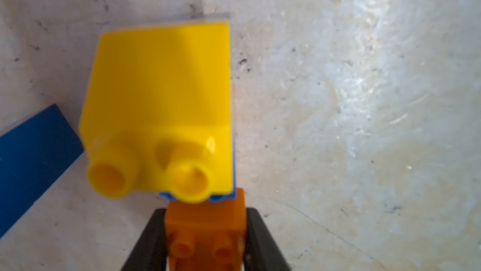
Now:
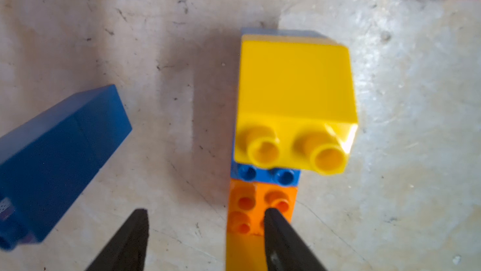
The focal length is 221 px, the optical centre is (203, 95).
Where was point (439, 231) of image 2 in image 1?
[455, 215]
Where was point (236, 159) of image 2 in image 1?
moved
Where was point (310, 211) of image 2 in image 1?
[298, 211]
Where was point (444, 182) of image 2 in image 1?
[449, 156]
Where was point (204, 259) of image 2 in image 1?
out of view
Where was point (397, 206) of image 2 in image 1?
[397, 193]
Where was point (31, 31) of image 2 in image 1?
out of view
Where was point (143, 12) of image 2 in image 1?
[63, 18]
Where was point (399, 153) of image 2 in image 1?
[386, 130]
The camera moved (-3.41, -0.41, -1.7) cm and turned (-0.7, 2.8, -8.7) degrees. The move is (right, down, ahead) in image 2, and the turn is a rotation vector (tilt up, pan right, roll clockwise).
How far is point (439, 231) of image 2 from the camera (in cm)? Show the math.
Match in image 1: (455, 215)
Lens distortion: small, but non-square pixels can throw off triangulation
Depth ≈ 14.4 cm
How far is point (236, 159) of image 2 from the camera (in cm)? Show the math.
Match in image 1: it moved, so can't triangulate
Depth ≈ 6.4 cm
